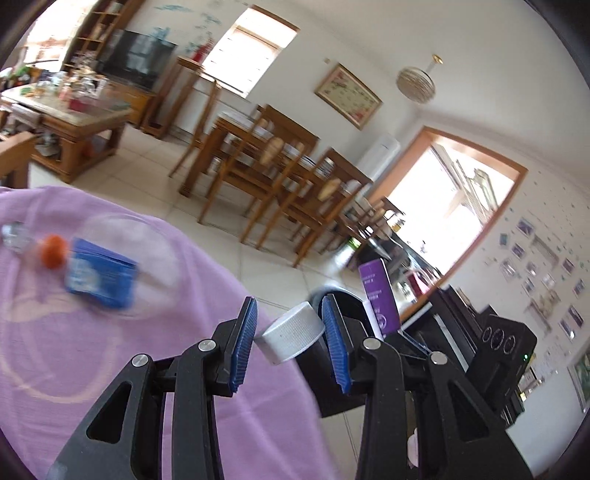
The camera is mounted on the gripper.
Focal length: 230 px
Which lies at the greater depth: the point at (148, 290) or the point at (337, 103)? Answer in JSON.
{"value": "point at (337, 103)"}

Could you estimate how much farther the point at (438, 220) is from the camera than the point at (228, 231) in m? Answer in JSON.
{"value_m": 2.50}

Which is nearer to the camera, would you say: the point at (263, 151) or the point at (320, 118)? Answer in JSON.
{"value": "point at (263, 151)"}

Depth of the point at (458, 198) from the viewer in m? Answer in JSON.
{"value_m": 4.12}

